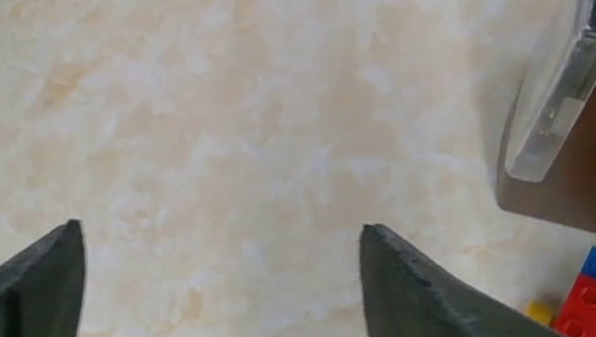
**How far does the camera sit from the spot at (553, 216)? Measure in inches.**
I'd estimate 14.8 inches.

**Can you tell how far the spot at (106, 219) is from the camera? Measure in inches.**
The camera is 19.1 inches from the spot at (106, 219).

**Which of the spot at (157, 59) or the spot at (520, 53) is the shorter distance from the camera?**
Pretty sure it's the spot at (520, 53).

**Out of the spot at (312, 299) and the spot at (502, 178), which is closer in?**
Pretty sure it's the spot at (502, 178).

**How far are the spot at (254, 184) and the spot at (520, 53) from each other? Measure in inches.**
Close to 7.1 inches.

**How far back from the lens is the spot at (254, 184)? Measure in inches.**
Depth: 17.9 inches.

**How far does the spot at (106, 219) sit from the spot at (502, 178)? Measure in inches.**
That's roughly 10.7 inches.

